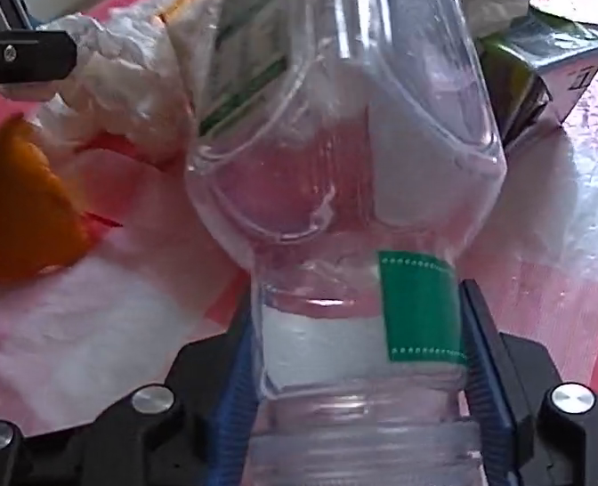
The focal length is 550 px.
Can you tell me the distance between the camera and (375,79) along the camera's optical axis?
0.098 metres

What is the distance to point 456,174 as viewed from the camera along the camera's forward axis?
0.349ft

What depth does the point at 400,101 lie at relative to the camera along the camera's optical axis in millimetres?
100

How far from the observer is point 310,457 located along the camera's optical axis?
91mm

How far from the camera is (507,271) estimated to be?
0.154 m

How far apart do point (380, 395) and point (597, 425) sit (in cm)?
3.7

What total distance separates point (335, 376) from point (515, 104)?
108 millimetres

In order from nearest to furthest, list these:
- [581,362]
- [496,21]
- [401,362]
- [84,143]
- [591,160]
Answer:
[401,362], [581,362], [496,21], [591,160], [84,143]

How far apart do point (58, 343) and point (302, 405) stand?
4.19 inches

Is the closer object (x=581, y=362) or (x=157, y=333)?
(x=581, y=362)

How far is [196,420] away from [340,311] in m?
0.034

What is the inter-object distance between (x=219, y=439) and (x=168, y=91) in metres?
0.154

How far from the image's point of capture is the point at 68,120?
225 mm

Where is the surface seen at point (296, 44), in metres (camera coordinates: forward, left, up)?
(0.101, 0.001, 0.038)

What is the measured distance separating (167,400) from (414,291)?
0.157 ft

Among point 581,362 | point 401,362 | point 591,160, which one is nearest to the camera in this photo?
point 401,362

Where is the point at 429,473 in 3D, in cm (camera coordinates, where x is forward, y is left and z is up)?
(8.8, -2.2, -4.1)

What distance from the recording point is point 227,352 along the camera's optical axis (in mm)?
98

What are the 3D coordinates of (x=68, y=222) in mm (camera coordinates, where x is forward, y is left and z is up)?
(181, 82, 5)

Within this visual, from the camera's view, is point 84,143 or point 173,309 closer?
point 173,309

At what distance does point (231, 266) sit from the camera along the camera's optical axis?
0.175 metres

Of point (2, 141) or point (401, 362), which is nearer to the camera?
point (401, 362)

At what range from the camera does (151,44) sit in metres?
0.219
